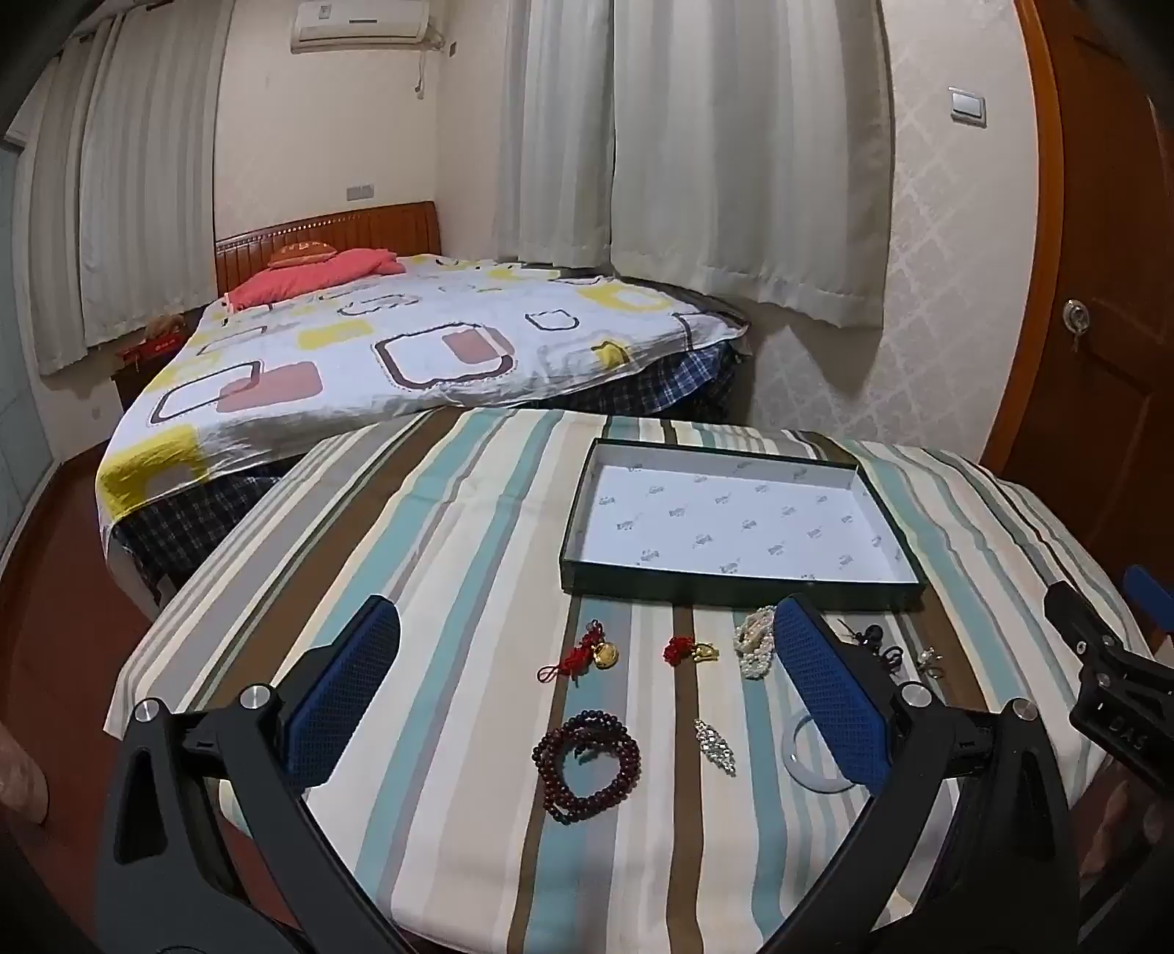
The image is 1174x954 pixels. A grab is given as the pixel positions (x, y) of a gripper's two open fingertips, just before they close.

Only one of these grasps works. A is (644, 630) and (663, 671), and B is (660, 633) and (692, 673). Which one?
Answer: B

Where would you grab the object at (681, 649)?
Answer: [[663, 641], [695, 661]]

